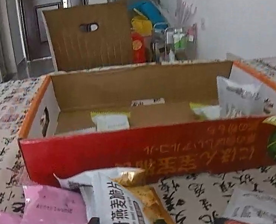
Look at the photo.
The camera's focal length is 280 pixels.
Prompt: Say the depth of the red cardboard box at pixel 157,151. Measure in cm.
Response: 26.8 centimeters

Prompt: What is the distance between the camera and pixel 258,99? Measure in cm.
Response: 29.4 centimeters

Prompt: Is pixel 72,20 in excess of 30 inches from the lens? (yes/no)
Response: yes

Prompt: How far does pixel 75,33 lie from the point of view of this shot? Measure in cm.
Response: 120.0 centimeters

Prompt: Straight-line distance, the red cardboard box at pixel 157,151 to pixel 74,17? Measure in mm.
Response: 1083 millimeters

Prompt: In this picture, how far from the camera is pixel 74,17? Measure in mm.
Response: 1198 millimeters

